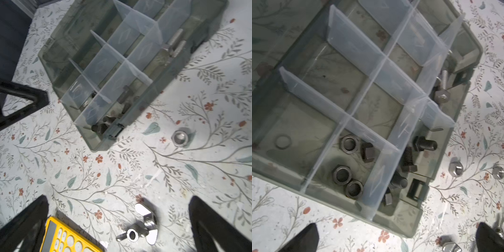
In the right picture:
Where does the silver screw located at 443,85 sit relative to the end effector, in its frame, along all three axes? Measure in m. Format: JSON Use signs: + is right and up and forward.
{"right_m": 0.080, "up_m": 0.047, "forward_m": 0.211}
